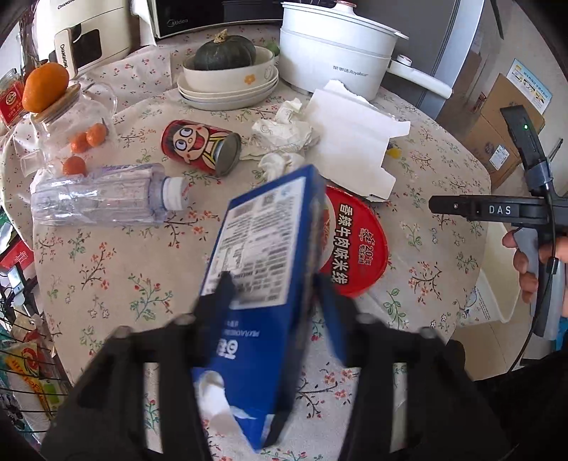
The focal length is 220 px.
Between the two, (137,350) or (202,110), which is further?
(202,110)

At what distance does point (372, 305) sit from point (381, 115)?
253mm

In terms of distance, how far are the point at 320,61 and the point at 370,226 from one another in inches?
11.04

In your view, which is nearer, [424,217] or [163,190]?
[163,190]

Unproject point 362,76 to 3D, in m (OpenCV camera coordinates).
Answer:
(0.151, -0.252, 0.292)

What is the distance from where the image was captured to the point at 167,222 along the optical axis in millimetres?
206

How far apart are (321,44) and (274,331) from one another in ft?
1.245

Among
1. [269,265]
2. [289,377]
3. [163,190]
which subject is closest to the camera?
[289,377]

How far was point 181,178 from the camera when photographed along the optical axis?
18.1cm

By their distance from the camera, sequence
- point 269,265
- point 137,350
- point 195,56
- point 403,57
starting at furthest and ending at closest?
point 403,57
point 195,56
point 269,265
point 137,350

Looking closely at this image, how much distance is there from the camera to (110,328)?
0.468ft

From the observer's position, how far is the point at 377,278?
0.173 meters

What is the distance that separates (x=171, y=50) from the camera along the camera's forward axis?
29.8 cm

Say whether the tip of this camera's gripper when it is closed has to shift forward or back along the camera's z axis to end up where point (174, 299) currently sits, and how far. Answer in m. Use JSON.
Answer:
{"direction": "forward", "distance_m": 0.037}

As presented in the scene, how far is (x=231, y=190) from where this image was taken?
0.232 meters

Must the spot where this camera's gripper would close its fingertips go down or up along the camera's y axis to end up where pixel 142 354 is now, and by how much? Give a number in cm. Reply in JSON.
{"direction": "down", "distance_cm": 1.9}

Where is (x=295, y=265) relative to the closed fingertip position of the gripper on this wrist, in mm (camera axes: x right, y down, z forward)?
(11, -13, -20)

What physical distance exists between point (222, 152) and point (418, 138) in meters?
0.363

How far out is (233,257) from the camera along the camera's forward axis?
0.145 metres

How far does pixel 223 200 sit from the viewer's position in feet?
0.737

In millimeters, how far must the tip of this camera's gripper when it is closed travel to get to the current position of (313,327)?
72

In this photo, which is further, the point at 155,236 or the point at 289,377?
the point at 155,236

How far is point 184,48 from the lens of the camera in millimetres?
309

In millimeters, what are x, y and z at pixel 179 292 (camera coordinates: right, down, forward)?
(-83, 61, 172)

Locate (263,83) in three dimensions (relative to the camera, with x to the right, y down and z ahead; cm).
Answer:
(-1.8, -21.5, 28.6)

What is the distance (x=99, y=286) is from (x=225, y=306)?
0.553ft

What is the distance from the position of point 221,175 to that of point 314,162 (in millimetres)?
109
